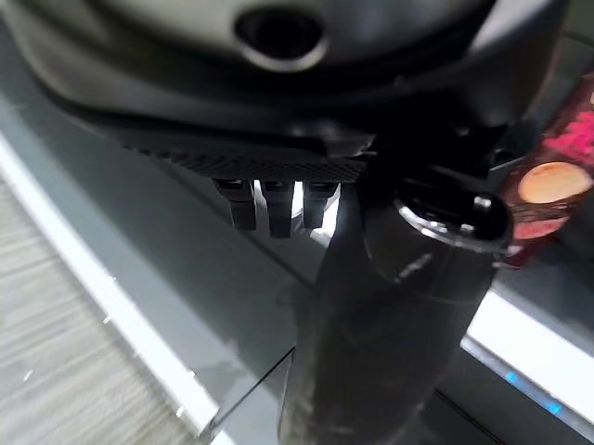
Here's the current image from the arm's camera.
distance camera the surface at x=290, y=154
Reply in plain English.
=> About 0.064 meters from the camera.
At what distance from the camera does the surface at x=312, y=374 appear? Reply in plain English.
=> 0.088 meters or so.
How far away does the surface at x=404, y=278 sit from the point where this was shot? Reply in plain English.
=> Its depth is about 0.064 meters.
